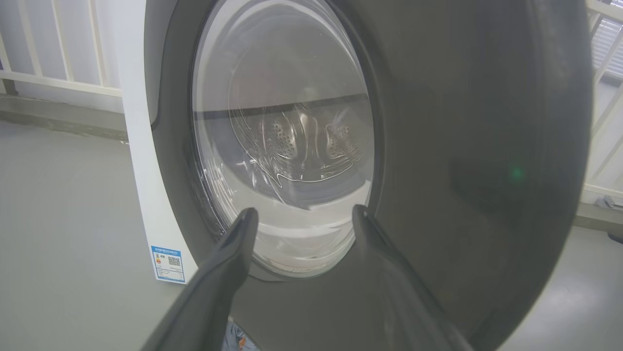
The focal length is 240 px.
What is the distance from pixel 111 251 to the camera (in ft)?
2.15

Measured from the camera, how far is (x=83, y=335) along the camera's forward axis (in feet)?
1.51

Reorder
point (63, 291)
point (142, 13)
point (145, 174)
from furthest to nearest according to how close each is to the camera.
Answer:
point (63, 291), point (145, 174), point (142, 13)

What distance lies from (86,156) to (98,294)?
0.87 metres

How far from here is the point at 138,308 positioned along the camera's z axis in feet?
1.75

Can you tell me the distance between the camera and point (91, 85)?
1196 mm

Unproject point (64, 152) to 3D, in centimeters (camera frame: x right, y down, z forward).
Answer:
(-116.0, -16.9, 106.0)

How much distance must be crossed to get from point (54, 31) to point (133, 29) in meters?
1.28

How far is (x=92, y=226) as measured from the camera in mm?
721

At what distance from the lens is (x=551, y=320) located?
708mm

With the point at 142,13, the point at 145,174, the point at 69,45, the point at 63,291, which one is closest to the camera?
the point at 142,13

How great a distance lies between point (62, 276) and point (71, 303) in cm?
10.1

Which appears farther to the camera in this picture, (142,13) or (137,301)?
(137,301)

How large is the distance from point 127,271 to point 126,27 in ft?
1.89

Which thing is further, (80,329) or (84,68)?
(84,68)

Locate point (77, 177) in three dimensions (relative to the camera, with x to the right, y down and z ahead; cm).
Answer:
(-95.5, -4.8, 93.0)

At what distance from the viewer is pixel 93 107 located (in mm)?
1288

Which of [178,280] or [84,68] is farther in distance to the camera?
[84,68]

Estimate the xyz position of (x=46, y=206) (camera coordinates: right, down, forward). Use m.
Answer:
(-0.885, 0.058, 0.749)

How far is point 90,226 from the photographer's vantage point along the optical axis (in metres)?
0.72

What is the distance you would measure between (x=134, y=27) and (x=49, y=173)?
1.00 meters

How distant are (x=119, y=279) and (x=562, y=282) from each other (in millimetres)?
1503

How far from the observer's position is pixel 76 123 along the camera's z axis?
120.0 cm
